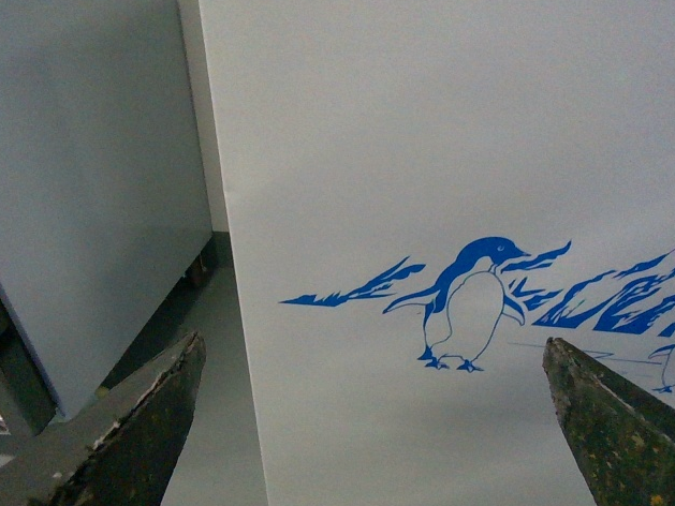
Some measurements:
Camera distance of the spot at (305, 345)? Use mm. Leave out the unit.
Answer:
379
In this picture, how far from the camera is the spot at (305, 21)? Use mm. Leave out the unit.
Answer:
242
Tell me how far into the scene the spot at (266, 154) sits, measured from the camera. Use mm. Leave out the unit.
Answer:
288
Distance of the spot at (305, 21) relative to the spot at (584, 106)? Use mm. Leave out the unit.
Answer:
168
